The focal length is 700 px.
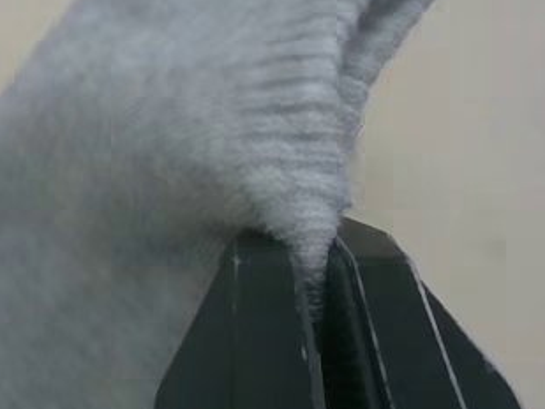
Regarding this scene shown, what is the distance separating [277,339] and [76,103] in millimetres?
59

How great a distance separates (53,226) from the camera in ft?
0.341

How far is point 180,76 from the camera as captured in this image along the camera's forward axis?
0.097m

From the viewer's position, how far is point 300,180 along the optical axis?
82 millimetres

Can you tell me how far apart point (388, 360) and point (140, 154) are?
0.155ft

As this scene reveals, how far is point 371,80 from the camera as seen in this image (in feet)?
0.318

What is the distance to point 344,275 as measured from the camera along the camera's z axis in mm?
75

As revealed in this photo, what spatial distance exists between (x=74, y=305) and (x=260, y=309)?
0.042 metres

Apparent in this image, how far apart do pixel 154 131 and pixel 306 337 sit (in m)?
0.041

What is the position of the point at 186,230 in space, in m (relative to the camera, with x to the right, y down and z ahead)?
(-0.012, 0.003, 0.092)

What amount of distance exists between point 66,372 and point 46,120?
40 millimetres

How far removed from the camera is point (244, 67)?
0.300ft

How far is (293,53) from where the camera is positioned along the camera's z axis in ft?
0.291

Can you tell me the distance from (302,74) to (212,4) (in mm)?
28

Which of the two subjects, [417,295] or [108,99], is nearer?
[417,295]

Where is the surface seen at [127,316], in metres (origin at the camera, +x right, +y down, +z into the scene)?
(-0.020, 0.016, 0.096)

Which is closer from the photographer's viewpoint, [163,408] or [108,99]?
[163,408]

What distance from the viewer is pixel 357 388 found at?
0.067 metres

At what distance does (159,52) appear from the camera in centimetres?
10.4

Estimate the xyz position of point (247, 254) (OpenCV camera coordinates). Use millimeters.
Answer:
(-3, 5, 75)
